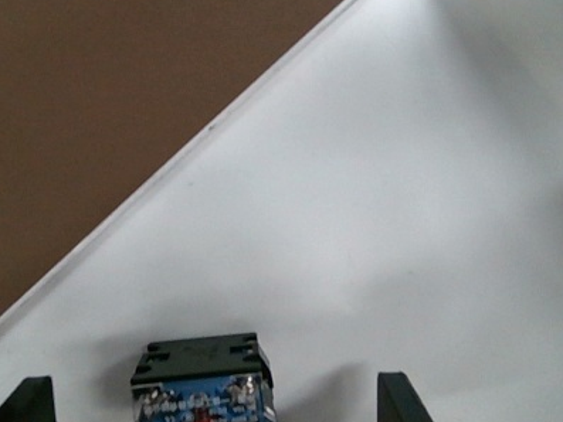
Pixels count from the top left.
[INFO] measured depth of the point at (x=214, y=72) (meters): 0.352
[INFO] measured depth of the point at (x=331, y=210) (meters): 0.164
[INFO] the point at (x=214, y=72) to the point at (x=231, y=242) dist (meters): 0.216
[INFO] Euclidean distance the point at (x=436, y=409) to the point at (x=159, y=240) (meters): 0.101
